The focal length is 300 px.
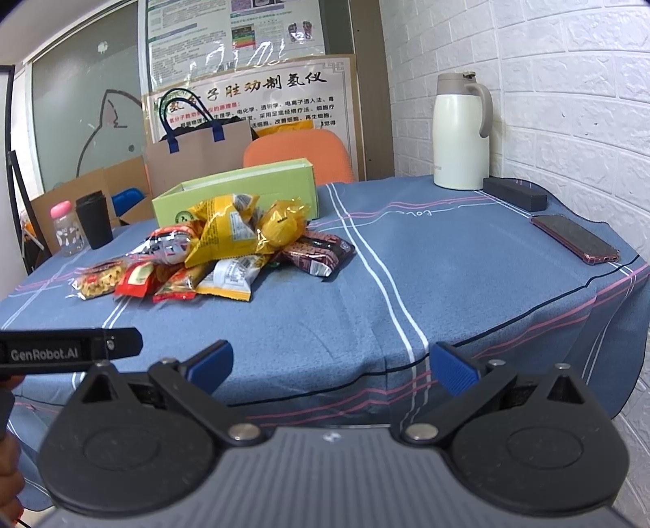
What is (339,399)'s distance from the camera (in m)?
0.209

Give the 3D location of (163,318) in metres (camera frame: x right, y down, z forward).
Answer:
(-0.183, 0.051, 0.280)

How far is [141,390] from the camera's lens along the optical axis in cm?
7.0

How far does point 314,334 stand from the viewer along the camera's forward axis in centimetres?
24.0

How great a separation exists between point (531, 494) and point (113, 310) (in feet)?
1.355

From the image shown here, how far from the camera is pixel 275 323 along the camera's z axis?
25.8 centimetres

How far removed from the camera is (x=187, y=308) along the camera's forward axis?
29.5 cm

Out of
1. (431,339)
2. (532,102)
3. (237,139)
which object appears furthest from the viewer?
(237,139)

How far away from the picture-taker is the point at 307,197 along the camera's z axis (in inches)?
19.05

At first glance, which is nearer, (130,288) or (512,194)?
(130,288)

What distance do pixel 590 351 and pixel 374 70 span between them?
1.317 meters

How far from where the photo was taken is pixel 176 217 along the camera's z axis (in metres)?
0.459

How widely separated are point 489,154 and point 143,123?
1.433m

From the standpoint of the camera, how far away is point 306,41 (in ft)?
3.347

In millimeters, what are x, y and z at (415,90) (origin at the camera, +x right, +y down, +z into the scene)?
(284, -643, 915)

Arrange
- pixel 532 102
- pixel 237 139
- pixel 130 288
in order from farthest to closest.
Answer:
pixel 237 139 > pixel 532 102 > pixel 130 288

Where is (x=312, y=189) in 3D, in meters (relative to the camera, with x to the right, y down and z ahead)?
(-0.038, -0.133, 0.479)

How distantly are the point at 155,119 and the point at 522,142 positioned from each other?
1.404 metres

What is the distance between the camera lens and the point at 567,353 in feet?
0.801

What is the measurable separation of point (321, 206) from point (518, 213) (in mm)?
365

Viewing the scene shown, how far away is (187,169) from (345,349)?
1046mm

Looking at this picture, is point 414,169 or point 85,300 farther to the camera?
point 414,169

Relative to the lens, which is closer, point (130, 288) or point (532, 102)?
point (130, 288)
